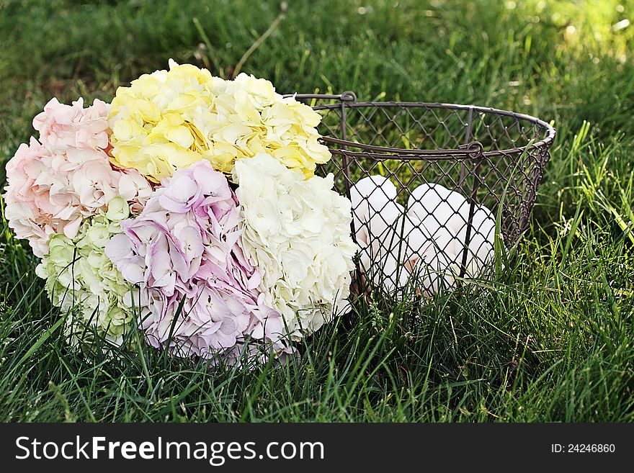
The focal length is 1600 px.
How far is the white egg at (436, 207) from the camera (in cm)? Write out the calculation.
Endpoints: (410, 195), (468, 219)
Physical size ≈ 5.9 cm
Apparent size = √((468 - 410)² + (219 - 195)²) = 63 px
Distance = focal length × physical size / apparent size = 1600 × 5.9 / 63 = 149.8 cm
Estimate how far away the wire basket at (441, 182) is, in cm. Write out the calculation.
Endpoints: (318, 168), (544, 168)
Physical size ≈ 20.8 cm
Apparent size = 544 - 318 = 226 px
Distance = focal length × physical size / apparent size = 1600 × 20.8 / 226 = 147.3 cm
